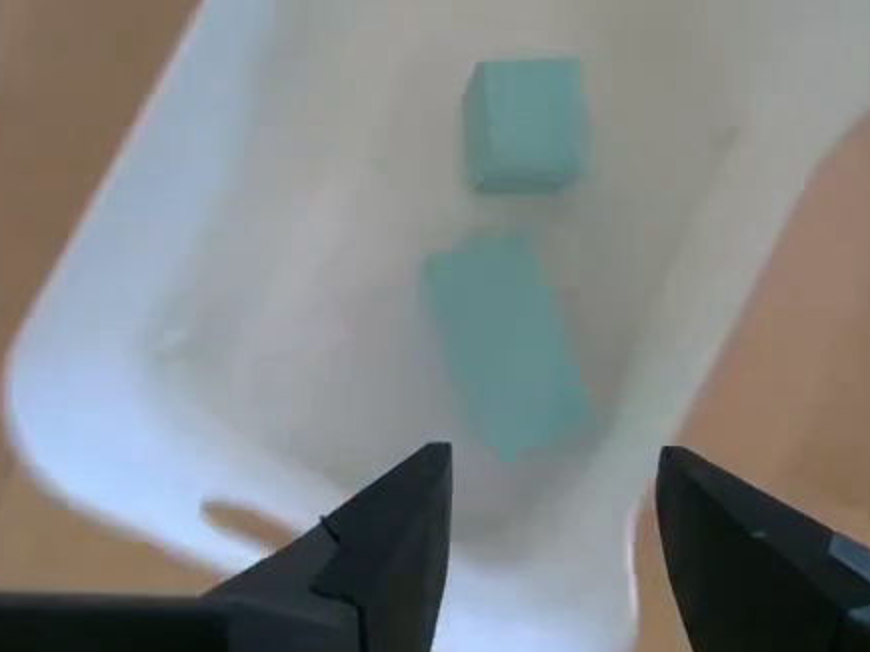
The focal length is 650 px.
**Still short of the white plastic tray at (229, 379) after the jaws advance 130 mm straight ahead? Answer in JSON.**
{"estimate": false}

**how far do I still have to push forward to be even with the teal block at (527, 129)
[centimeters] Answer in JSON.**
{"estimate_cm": 10.9}

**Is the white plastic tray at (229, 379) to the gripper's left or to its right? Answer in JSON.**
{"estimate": "left"}

